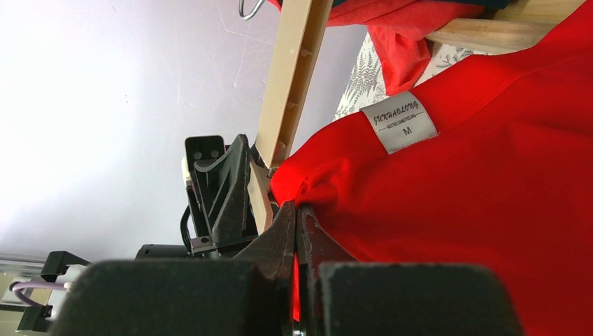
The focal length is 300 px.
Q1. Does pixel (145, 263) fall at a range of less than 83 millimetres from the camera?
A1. Yes

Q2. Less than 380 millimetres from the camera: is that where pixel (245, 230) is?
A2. Yes

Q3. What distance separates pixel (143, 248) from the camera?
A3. Roughly 305 millimetres

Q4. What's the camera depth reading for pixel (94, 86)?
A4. Roughly 575 millimetres

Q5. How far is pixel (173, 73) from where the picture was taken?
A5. Roughly 590 millimetres

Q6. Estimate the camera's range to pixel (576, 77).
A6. Roughly 153 millimetres

